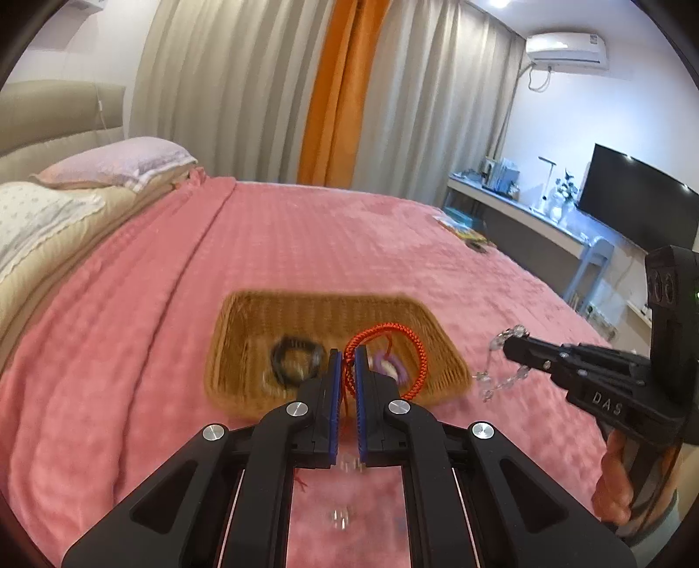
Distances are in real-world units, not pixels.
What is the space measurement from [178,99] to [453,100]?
7.096 feet

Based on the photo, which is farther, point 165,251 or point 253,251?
point 253,251

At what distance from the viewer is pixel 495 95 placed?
1.738 meters

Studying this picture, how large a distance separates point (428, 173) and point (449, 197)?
0.316 m

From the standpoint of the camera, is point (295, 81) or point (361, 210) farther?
point (295, 81)

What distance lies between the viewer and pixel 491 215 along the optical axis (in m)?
2.069

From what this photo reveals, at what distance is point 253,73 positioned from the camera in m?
1.316

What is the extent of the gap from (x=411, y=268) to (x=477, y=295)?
0.588 ft

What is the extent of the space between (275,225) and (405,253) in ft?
1.245

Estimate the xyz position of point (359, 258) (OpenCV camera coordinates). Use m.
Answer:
(0.025, -0.074, 0.642)

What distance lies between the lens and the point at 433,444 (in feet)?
0.203

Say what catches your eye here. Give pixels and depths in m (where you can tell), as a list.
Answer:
- desk [524,214]: 1.368 m
- bedspread [306,245]: 0.660 m
- clear beads [498,376]
- red cord bracelet [418,344]
- brown wicker basket [245,315]: 0.346 m
- black hair tie [297,358]

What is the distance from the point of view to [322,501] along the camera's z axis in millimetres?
189

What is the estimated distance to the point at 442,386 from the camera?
0.995 ft

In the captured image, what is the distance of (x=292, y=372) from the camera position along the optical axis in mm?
269

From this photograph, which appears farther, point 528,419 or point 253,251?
point 253,251

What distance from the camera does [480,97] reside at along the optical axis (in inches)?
68.46

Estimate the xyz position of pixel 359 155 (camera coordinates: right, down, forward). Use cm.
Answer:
(7.8, -102.9, 188.5)
